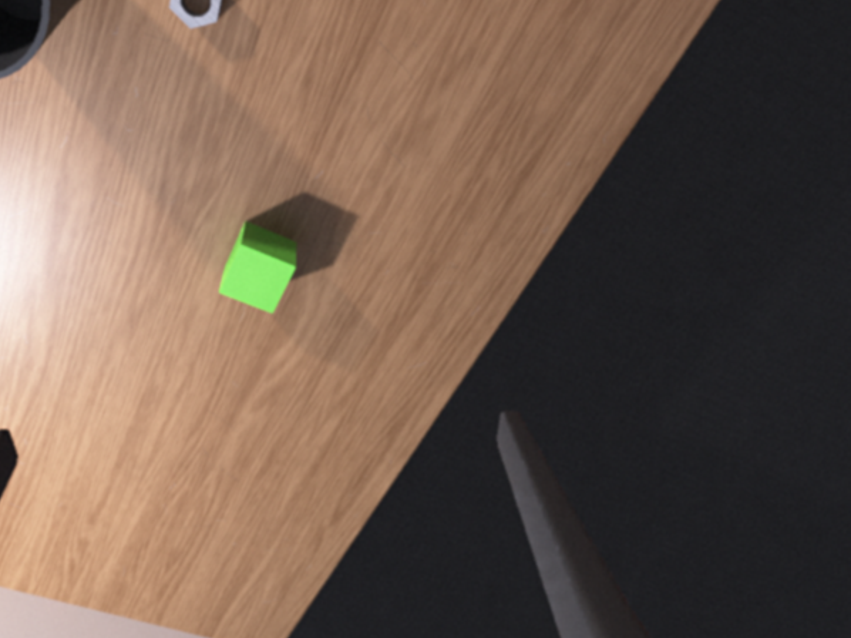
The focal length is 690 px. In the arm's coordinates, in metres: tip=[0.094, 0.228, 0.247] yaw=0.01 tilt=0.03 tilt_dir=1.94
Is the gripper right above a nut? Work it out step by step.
Nut: at (182, 7)
Where the gripper would land: (297, 55)
Offset right in the picture ≈ -0.061 m
Offset up in the picture ≈ 0.028 m
Picture right, in the arm's axes = (cos(yaw), sin(yaw)) = (cos(0.01), sin(0.01)) = (1.000, 0.010)
Picture up, in the arm's axes = (-sin(yaw), cos(yaw)) = (-0.010, 1.000)
Move = offset right × picture right + offset up × picture up = -0.061 × (1.000, 0.010) + 0.028 × (-0.010, 1.000) = (-0.061, 0.027) m
Goal = tip + move = (0.094, 0.228) + (-0.061, 0.027) = (0.033, 0.255) m
Length of the move = √((-0.061)² + 0.027²) = 0.067 m
Lined up (within 0.02 m)? 0.067 ≥ 0.02, so no
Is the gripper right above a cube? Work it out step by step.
Cube: at (259, 267)
Where the gripper would land: (297, 55)
Offset right in the picture ≈ -0.027 m
Offset up in the picture ≈ -0.118 m
Picture right, in the arm's axes = (cos(yaw), sin(yaw)) = (cos(0.01), sin(0.01)) = (1.000, 0.010)
Picture up, in the arm's axes = (-sin(yaw), cos(yaw)) = (-0.010, 1.000)
Move = offset right × picture right + offset up × picture up = -0.027 × (1.000, 0.010) + (-0.118) × (-0.010, 1.000) = (-0.026, -0.118) m
Goal = tip + move = (0.094, 0.228) + (-0.026, -0.118) = (0.068, 0.110) m
Length of the move = √((-0.026)² + (-0.118)²) = 0.121 m
Lined up (within 0.02 m)? 0.121 ≥ 0.02, so no
